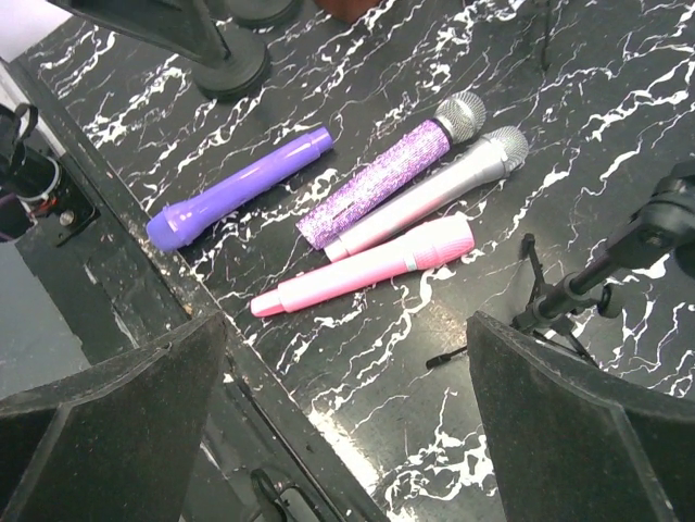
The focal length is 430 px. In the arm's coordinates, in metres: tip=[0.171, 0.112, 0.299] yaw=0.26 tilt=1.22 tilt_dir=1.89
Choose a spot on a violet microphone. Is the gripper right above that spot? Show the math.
Violet microphone: at (457, 122)
Going straight down, the gripper lands at: (398, 384)
Gap right in the image ~ 0.076 m
Gap up in the image ~ 0.259 m
Image right, in the arm's axes = (cos(yaw), sin(yaw)) = (cos(0.26), sin(0.26)) = (0.966, 0.257)
Image up, in the arm's axes = (-sin(yaw), cos(yaw)) = (-0.257, 0.966)
Move = gap right * image right + gap up * image up = 0.076 * (0.966, 0.257) + 0.259 * (-0.257, 0.966) = (0.007, 0.270) m
Goal = tip + move = (0.171, 0.112) + (0.007, 0.270) = (0.178, 0.382) m
Length of the move = sqrt(0.007**2 + 0.270**2) = 0.270 m
Lined up (within 0.02 m)? 0.270 >= 0.02, so no
